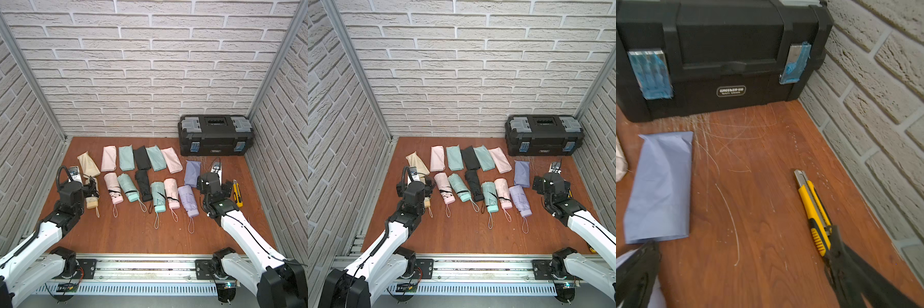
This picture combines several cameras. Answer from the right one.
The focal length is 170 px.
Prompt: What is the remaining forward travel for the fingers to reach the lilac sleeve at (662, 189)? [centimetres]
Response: That'd be 13.7 cm.

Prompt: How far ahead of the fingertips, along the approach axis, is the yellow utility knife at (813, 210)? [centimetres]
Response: 15.1 cm along the approach axis.

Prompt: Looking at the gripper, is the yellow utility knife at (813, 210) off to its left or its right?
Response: That's right.

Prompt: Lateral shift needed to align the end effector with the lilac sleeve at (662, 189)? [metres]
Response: It comes to 0.122 m left.

